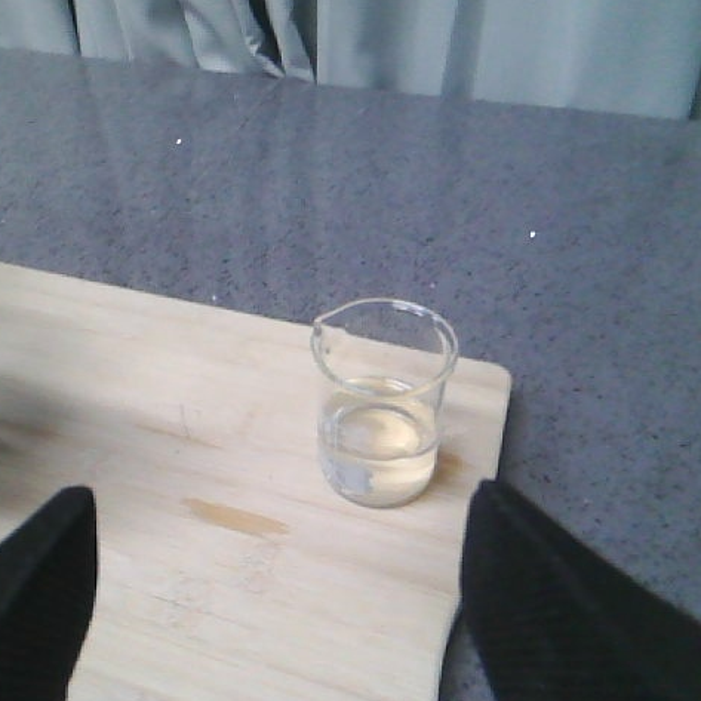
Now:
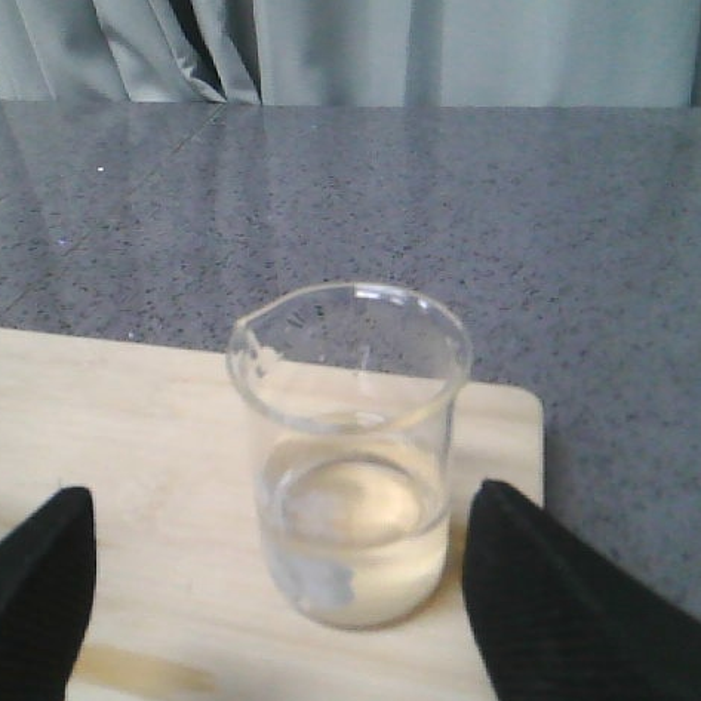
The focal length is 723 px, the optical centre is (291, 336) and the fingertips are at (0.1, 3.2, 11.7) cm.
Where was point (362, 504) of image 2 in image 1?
[383, 434]
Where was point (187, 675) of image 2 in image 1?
[273, 524]
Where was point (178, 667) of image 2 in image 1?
[267, 520]
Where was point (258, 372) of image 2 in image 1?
[327, 351]
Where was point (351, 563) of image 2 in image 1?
[373, 469]
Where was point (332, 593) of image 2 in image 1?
[361, 485]
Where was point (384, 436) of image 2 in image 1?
[402, 398]
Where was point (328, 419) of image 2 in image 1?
[368, 384]
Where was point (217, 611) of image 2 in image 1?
[288, 490]
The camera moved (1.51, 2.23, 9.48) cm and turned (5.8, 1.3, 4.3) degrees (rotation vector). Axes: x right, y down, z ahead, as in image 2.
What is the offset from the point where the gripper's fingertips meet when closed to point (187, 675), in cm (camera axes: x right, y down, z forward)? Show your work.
In image 1: (273, 524)
Lens distortion: small
Corrected for the turn = (273, 524) rotated by (-5.8, -1.3, -4.3) degrees = (273, 606)
Parallax in x = 273 - 187 = 86 px
Pixels from centre = 273 - 291 = -18 px
Depth = (focal length × move right - pixels from centre × move ahead) / parallax = (723 × 1.51 - (-18) × 9.48) / 86 = (1091.73 - (-170.64)) / 86 = 1262.37 / 86 = 14.7 cm
Right of the camera = (x - centre x) × depth / focal length = (187 - 291) × 14.7 / 723 = -2.1 cm
Down from the camera = (y - centre y) × depth / focal length = (675 - 336) × 14.7 / 723 = 6.9 cm
Offset = (right, down, depth) - fingertips = (-2.1, 6.9, 14.7) - (0.1, 3.2, 11.7) = (-2.2, 3.7, 3.0) cm
Between the fingers? no
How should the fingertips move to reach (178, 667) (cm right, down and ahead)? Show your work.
In image 1: (267, 520)
Lens distortion: small
Corrected for the turn = (267, 520) rotated by (-5.8, -1.3, -4.3) degrees = (267, 602)
Parallax in x = 267 - 178 = 89 px
Pixels from centre = 267 - 291 = -24 px
Depth = (focal length × move right - pixels from centre × move ahead) / parallax = (723 × 1.51 - (-24) × 9.48) / 89 = (1091.73 - (-227.52)) / 89 = 1319.25 / 89 = 14.8 cm
Right of the camera = (x - centre x) × depth / focal length = (178 - 291) × 14.8 / 723 = -2.3 cm
Down from the camera = (y - centre y) × depth / focal length = (667 - 336) × 14.8 / 723 = 6.8 cm
Offset = (right, down, depth) - fingertips = (-2.3, 6.8, 14.8) - (0.1, 3.2, 11.7) = (-2.4, 3.6, 3.1) cm
Between the fingers? no
